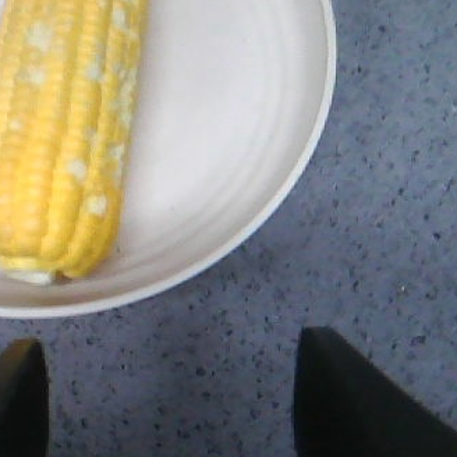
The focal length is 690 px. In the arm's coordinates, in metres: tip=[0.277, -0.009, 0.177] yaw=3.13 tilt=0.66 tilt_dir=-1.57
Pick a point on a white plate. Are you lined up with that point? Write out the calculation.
White plate: at (227, 68)
Going straight down, the gripper lands at: (165, 390)
Gap right in the image ≈ 0.022 m
Gap up in the image ≈ 0.114 m
Image right, in the arm's axes = (cos(yaw), sin(yaw)) = (cos(3.13), sin(3.13)) = (-1.000, 0.012)
Image up, in the arm's axes = (-sin(yaw), cos(yaw)) = (-0.012, -1.000)
Move = gap right × image right + gap up × image up = 0.022 × (-1.000, 0.012) + 0.114 × (-0.012, -1.000) = (-0.023, -0.114) m
Target = tip + move = (0.277, -0.009) + (-0.023, -0.114) = (0.254, -0.123) m
Length of the move = √((-0.023)² + (-0.114)²) = 0.116 m
Lined up (within 0.02 m)? 0.116 ≥ 0.02, so no
